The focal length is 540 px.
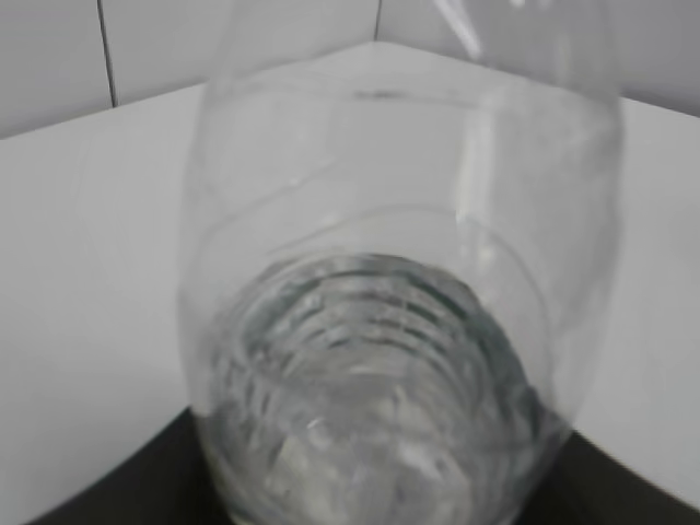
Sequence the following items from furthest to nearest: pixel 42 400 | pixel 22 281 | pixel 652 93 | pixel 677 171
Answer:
1. pixel 652 93
2. pixel 677 171
3. pixel 22 281
4. pixel 42 400

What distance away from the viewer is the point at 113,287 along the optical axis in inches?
9.18

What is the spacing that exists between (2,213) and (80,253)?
0.180 ft

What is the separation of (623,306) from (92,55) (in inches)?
15.03

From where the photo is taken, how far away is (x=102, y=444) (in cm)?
17.1

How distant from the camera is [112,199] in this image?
29.2 cm

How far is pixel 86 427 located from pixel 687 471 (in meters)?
0.201

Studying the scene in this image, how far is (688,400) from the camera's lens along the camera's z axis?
21.1cm

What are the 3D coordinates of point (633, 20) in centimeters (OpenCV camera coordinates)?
(29.3, -23.1, 56.0)

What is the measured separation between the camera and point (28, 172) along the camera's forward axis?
0.306 metres

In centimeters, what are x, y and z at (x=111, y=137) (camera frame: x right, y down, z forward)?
(-15.6, -7.0, 35.4)

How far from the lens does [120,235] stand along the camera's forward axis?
0.870 feet

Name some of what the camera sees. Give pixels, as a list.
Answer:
- bottle (398, 329)

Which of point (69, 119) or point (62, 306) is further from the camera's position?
point (69, 119)

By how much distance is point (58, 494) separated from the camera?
6.19 inches

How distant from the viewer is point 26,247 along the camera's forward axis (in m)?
0.250

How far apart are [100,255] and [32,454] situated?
4.12 inches

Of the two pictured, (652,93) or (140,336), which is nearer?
(140,336)
